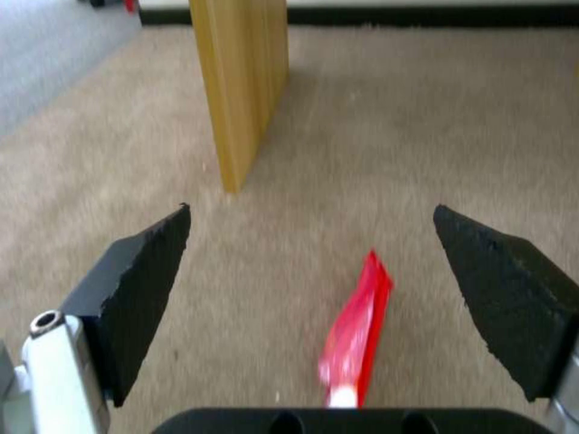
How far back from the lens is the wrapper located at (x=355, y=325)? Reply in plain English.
It's about 32.3 centimeters away.
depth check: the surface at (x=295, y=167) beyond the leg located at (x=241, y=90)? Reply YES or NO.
YES
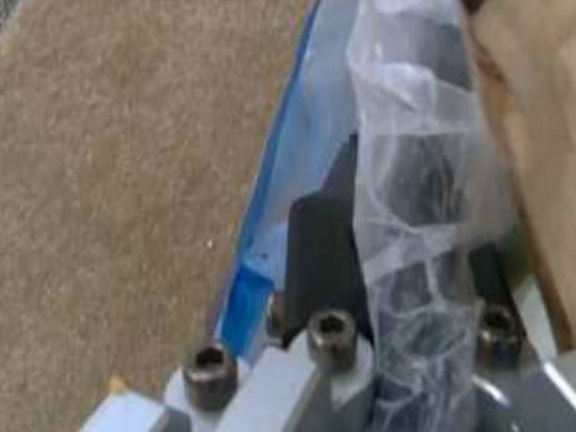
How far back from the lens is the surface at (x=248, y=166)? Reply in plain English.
It's about 37.1 centimeters away.
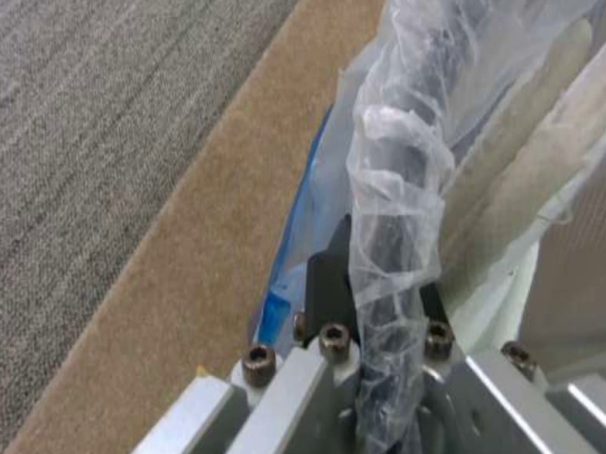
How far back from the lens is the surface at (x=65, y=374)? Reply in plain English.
It's about 34.5 centimeters away.
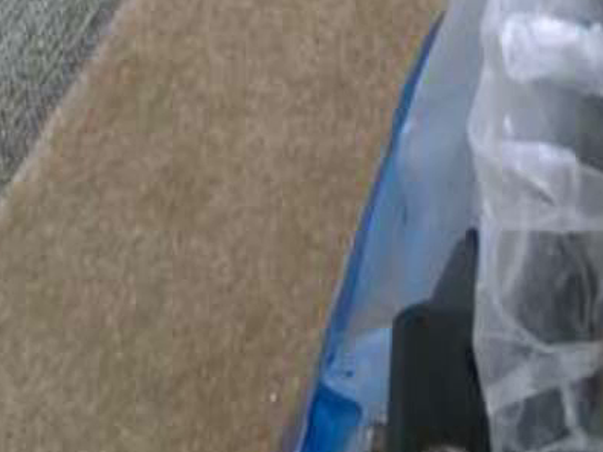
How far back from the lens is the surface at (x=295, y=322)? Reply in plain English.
It's about 39.3 centimeters away.
